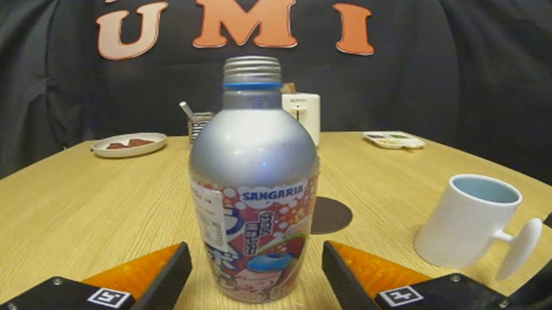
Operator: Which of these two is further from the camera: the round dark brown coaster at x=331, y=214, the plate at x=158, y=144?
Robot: the plate
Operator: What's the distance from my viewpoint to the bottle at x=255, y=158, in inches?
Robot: 4.0 in
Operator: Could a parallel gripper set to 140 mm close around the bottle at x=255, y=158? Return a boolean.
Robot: true
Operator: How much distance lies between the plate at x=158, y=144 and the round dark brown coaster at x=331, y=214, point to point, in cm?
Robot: 44.2 cm
